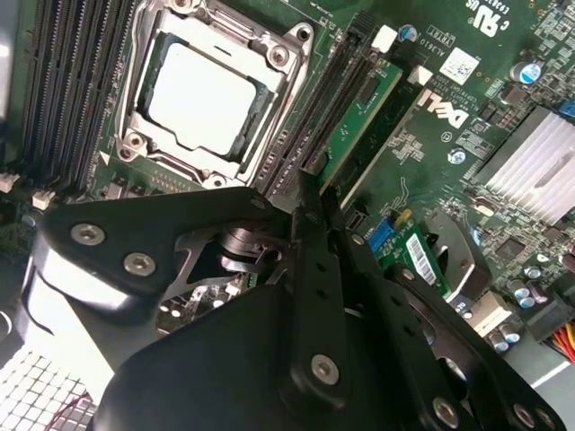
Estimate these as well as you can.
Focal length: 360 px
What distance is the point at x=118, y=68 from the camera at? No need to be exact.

About 17 centimeters

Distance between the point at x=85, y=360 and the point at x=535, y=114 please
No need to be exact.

About 19 centimeters

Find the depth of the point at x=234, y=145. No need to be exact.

About 18 centimeters

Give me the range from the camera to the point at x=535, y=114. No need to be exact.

About 16 centimeters

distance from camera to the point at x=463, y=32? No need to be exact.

About 15 centimeters

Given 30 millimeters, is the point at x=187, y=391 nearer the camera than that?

No

